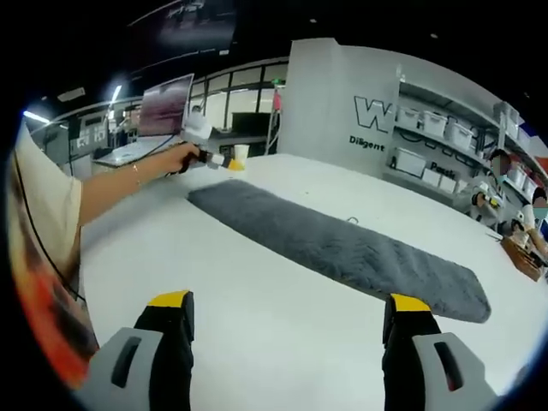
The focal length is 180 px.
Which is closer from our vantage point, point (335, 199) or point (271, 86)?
point (335, 199)

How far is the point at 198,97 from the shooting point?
14.172 feet

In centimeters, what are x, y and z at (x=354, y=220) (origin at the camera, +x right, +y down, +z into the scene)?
(18.2, 1.8, 42.8)

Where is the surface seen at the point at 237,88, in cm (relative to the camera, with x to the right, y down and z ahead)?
(-109.7, -306.9, 360.4)

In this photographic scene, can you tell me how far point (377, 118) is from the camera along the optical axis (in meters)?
2.071

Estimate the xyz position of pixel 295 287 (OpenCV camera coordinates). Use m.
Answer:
(0.019, 0.101, 0.232)

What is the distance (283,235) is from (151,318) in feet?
0.870

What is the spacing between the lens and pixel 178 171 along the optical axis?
397mm

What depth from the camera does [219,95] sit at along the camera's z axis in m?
3.939

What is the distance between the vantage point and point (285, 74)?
294.4 cm

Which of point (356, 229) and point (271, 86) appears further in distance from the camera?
point (271, 86)

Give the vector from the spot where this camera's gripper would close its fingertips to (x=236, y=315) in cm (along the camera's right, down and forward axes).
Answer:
(-6.4, 6.3, 5.3)

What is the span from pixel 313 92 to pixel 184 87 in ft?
8.235

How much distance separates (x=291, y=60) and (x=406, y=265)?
3.242 m

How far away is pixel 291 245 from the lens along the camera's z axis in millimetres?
295

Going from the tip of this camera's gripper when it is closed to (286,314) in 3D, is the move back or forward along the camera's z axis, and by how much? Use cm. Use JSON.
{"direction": "forward", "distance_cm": 6.3}

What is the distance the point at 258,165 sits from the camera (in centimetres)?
82.2

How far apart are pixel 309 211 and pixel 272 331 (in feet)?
0.947

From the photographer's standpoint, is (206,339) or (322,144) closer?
(206,339)

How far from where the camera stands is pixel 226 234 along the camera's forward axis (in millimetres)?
321

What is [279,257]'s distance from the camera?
0.928ft

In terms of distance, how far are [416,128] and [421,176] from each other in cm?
60.4

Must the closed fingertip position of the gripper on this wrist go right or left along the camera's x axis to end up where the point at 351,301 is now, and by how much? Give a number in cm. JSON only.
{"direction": "right", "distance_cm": 8.3}

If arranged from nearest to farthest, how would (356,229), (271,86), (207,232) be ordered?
(207,232), (356,229), (271,86)

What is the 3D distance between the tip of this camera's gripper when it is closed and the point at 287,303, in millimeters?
97

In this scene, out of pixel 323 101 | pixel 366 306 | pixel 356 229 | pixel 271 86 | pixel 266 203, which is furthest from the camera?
pixel 271 86

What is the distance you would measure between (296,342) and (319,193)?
47.2 cm
